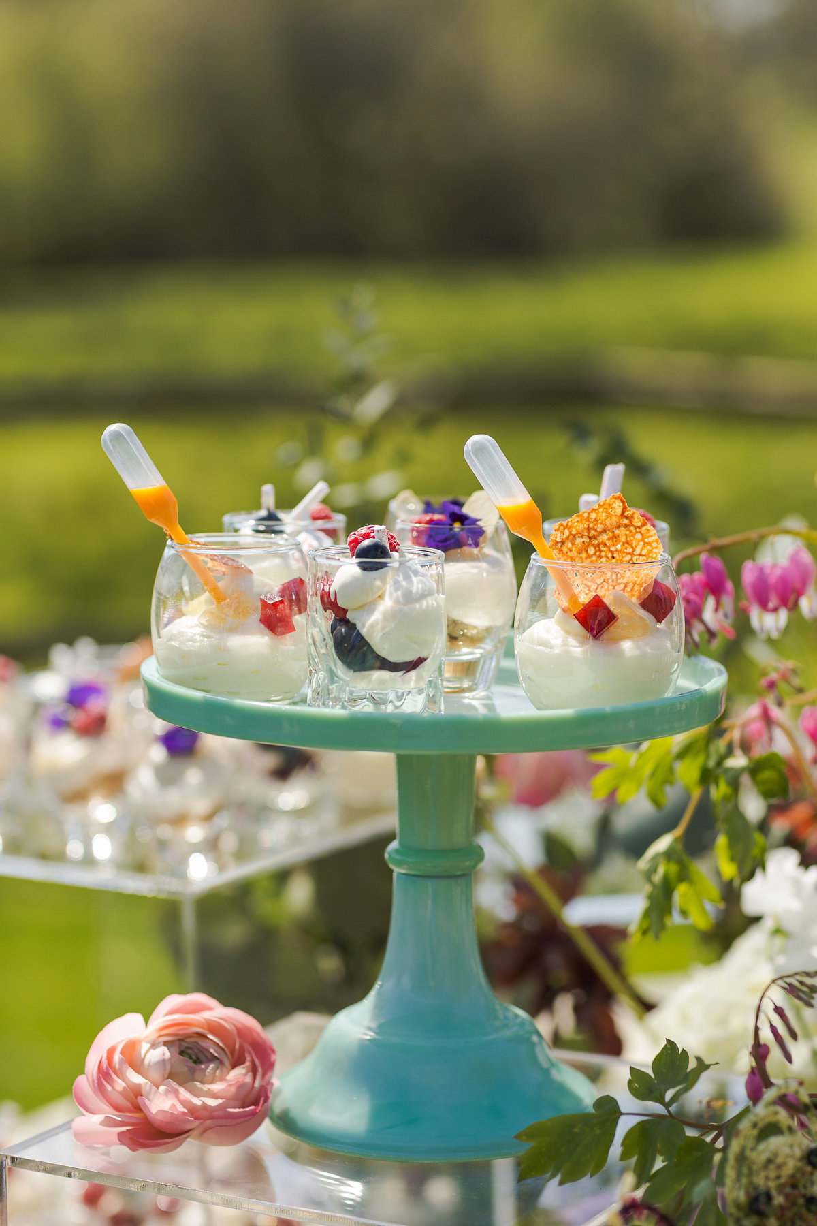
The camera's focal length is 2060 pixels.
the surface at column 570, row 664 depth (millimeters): 863
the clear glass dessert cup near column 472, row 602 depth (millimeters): 942
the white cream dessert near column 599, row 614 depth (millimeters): 864
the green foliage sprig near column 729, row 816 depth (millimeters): 995
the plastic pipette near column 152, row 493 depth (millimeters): 906
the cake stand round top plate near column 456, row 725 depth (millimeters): 830
